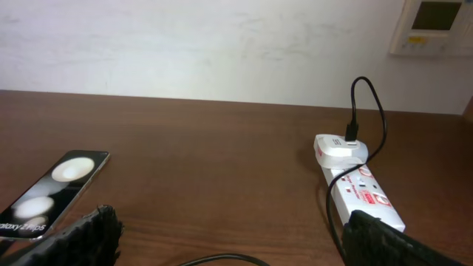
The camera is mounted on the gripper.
[request] How far apart are the fingertips and the phone seen at (30, 217) (centimetres)?
[reply] 31.6
